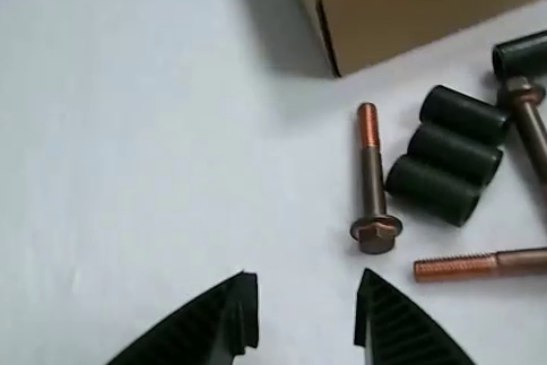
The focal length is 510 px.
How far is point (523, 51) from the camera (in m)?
0.221
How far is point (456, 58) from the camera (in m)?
0.249
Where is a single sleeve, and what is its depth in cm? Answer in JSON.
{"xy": [539, 50], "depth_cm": 22.0}
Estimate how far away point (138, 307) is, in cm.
22.3
